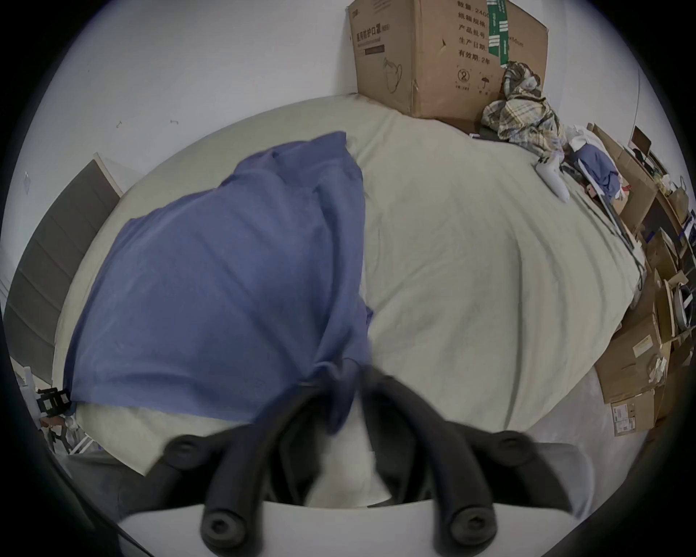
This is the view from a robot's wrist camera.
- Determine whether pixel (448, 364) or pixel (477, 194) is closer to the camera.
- pixel (448, 364)
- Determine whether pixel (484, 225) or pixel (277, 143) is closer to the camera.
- pixel (484, 225)
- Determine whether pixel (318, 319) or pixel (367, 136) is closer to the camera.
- pixel (318, 319)
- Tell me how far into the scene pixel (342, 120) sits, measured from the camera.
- approx. 41.4 cm
